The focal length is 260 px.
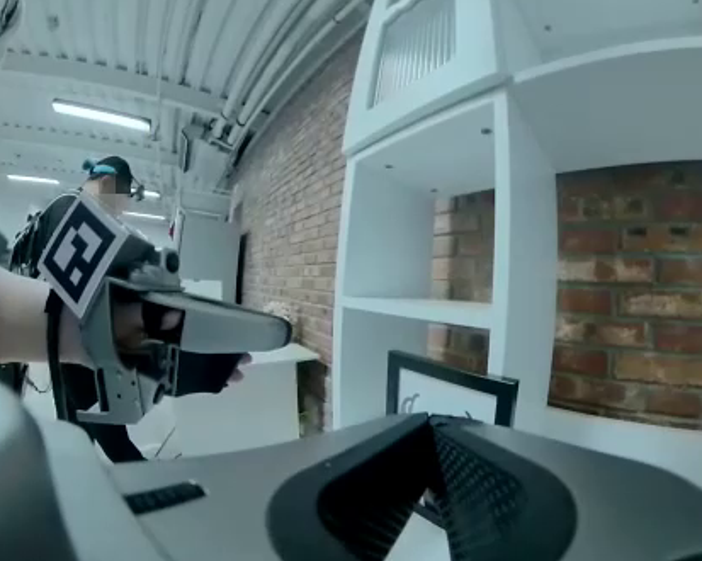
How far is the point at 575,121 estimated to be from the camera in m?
0.207

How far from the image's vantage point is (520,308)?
21.7 centimetres

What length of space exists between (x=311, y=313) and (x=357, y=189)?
85.5 cm

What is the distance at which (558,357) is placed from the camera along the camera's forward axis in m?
0.373

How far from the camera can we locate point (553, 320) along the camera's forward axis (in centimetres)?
31.2

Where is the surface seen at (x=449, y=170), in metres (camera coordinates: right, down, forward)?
(0.161, -0.191, 0.397)

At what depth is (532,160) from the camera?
9.56 inches

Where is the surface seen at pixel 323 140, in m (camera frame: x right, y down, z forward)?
(-0.168, -0.727, 1.282)

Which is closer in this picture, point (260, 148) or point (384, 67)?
point (384, 67)

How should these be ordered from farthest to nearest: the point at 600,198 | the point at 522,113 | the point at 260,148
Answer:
the point at 260,148 > the point at 600,198 > the point at 522,113

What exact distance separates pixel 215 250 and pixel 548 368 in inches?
96.73

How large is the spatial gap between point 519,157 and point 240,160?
3776 mm

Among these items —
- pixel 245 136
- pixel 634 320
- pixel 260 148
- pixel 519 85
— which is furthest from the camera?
pixel 245 136

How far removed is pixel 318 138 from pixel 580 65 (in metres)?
1.386

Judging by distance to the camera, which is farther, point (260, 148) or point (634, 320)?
point (260, 148)

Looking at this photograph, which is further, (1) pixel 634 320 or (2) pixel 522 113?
(1) pixel 634 320

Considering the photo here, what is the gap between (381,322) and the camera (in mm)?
455

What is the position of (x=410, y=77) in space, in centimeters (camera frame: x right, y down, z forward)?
(7.5, -32.2, 33.7)

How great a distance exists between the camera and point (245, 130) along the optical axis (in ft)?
8.226

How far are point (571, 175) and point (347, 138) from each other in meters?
0.443

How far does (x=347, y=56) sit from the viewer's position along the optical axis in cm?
123.0

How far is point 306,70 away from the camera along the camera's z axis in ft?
5.459

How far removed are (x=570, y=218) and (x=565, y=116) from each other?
244 mm
